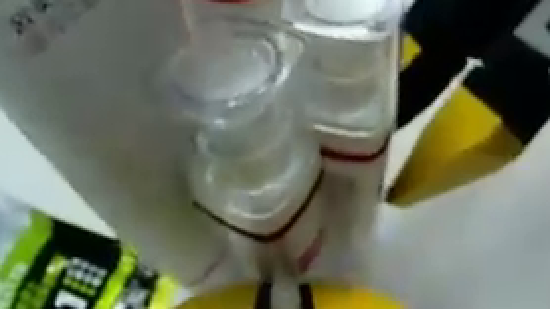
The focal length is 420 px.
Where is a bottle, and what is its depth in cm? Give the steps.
Location: (254, 175)
Endpoints: (190, 160), (313, 138)
Span in pixels = √((313 − 190)² + (160 − 138)²) = 125 px
Real span ≈ 2.8 cm
Distance = focal length × real span / span in pixels = 420 × 2.8 / 125 = 9.4 cm
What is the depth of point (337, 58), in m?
0.09
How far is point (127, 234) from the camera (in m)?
0.11
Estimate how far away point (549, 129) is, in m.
0.20
